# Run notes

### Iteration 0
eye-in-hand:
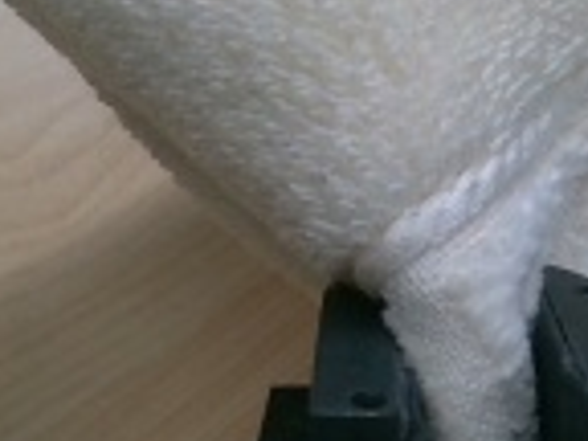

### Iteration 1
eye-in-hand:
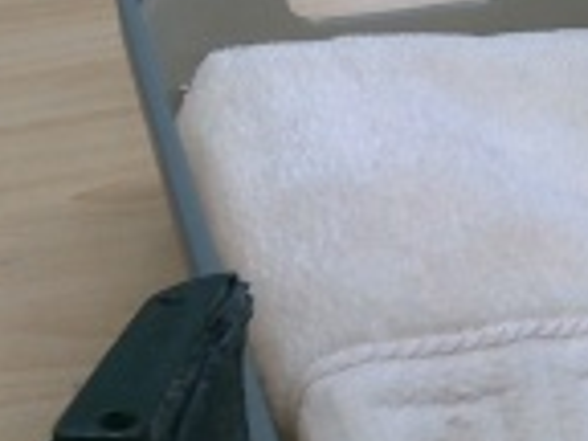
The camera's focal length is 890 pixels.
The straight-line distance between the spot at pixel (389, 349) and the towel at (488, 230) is 4.4 centimeters.
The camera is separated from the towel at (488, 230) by 20.5 centimeters.
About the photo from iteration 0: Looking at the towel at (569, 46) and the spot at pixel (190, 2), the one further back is the towel at (569, 46).
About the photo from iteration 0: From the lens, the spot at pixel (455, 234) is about 9.6 centimeters away.
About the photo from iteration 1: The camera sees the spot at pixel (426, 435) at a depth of 16.7 centimeters.
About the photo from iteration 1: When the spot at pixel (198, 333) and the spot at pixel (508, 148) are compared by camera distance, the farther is the spot at pixel (508, 148).
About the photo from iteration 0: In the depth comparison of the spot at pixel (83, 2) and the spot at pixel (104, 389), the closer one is the spot at pixel (83, 2).
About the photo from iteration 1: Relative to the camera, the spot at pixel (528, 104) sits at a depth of 25.8 centimeters.
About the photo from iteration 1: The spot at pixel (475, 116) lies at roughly 24.8 centimeters from the camera.
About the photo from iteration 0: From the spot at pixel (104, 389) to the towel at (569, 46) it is 13.4 centimeters.
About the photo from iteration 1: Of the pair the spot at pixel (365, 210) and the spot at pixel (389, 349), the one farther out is the spot at pixel (365, 210).
